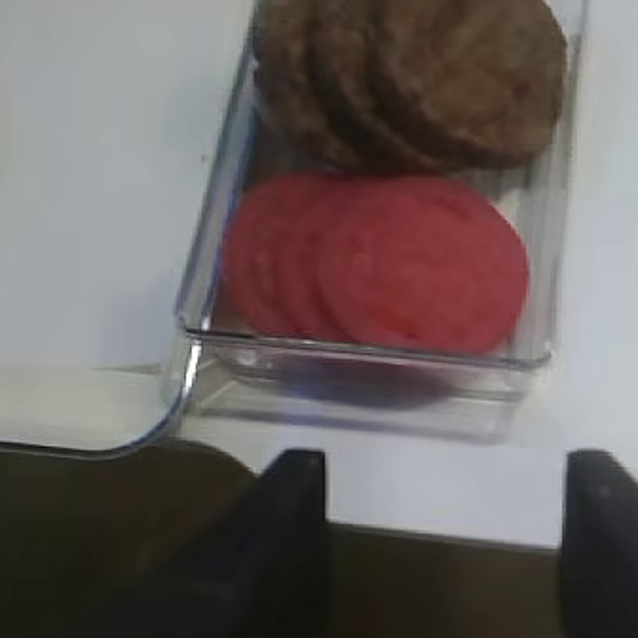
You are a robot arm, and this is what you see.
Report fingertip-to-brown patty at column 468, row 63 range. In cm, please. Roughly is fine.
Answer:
27
